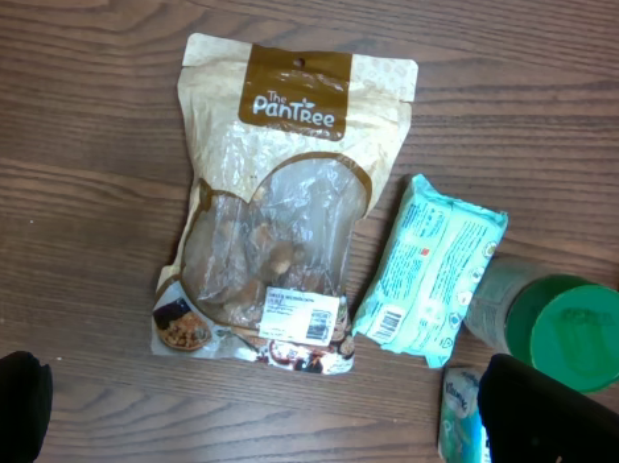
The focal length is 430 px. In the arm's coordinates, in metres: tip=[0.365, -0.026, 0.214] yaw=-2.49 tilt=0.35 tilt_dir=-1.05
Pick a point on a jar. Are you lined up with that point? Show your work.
Jar: at (547, 317)
Going straight down, the gripper lands at: (236, 247)
Error right in the image ≈ 0.176 m
Error up in the image ≈ -0.031 m
Image right, in the arm's axes = (cos(yaw), sin(yaw)) = (cos(-2.49), sin(-2.49)) = (-0.795, -0.606)
Image up, in the arm's axes = (-sin(yaw), cos(yaw)) = (0.606, -0.795)
Move = error right × image right + error up × image up = 0.176 × (-0.795, -0.606) + (-0.031) × (0.606, -0.795) = (-0.159, -0.082) m
Goal = tip + move = (0.365, -0.026) + (-0.159, -0.082) = (0.206, -0.108) m
Length of the move = √((-0.159)² + (-0.082)²) = 0.179 m
Lined up (within 0.02 m)? 0.179 ≥ 0.02, so no
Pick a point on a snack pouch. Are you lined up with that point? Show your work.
Snack pouch: at (297, 115)
Going straight down, the gripper lands at: (236, 247)
Error right in the image ≈ 0.038 m
Error up in the image ≈ 0.086 m
Image right, in the arm's axes = (cos(yaw), sin(yaw)) = (cos(-2.49), sin(-2.49)) = (-0.795, -0.606)
Image up, in the arm's axes = (-sin(yaw), cos(yaw)) = (0.606, -0.795)
Move = error right × image right + error up × image up = 0.038 × (-0.795, -0.606) + 0.086 × (0.606, -0.795) = (0.022, -0.091) m
Goal = tip + move = (0.365, -0.026) + (0.022, -0.091) = (0.387, -0.117) m
Length of the move = √(0.022² + (-0.091)²) = 0.094 m
Lined up (within 0.02 m)? 0.094 ≥ 0.02, so no
